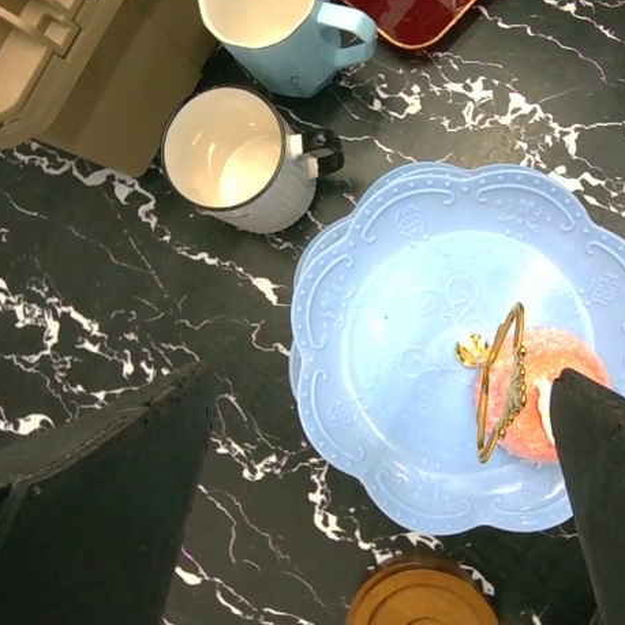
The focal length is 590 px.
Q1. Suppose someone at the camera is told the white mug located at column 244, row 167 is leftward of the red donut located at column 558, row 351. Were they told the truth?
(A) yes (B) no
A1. (A) yes

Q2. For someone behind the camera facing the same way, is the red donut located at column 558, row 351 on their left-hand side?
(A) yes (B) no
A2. (B) no

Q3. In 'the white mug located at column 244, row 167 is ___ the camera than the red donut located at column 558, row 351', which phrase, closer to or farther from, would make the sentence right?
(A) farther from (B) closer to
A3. (A) farther from

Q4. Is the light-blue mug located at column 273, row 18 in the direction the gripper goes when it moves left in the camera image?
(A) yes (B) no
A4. (A) yes

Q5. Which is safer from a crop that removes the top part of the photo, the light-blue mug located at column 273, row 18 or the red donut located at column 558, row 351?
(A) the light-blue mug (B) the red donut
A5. (B) the red donut

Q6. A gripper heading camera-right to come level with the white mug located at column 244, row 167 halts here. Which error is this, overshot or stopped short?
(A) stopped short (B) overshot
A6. (B) overshot

